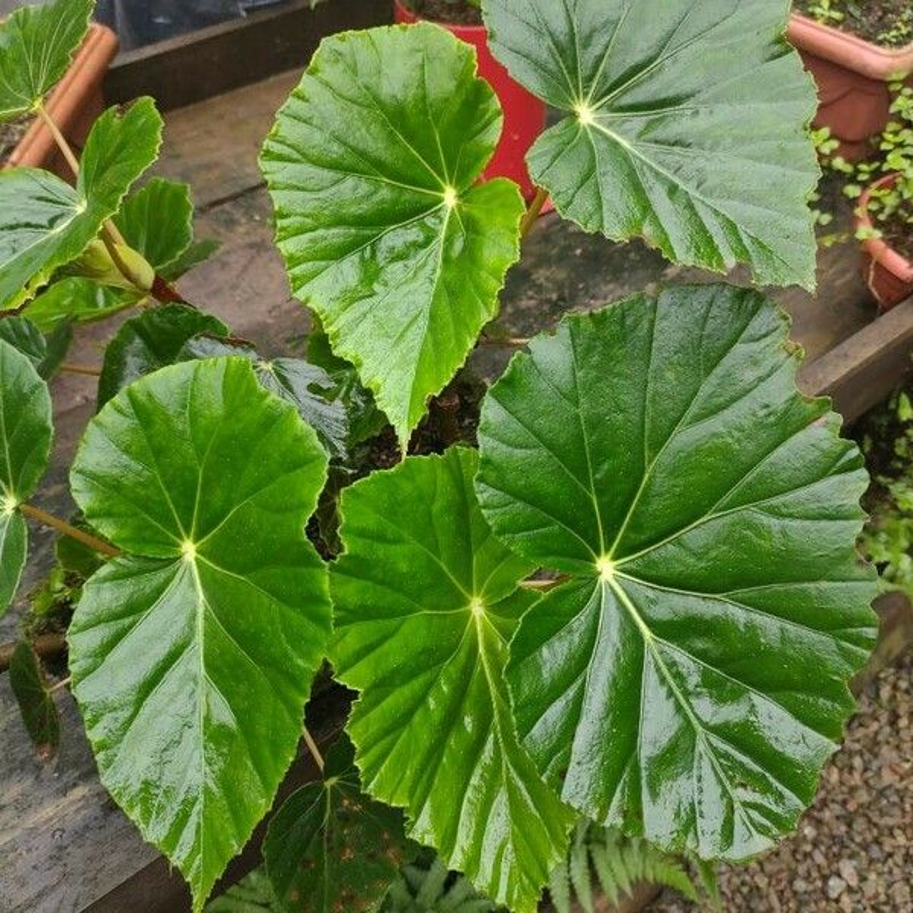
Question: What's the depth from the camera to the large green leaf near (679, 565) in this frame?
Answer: 26.2 in

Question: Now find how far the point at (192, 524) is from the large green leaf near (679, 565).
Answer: 9.1 in

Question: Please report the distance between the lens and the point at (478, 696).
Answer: 26.6 in

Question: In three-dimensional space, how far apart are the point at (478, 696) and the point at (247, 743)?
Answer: 4.5 in

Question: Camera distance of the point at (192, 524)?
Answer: 25.9 in

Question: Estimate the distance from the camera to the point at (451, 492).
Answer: 26.3 in

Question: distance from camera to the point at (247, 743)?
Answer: 24.9 in

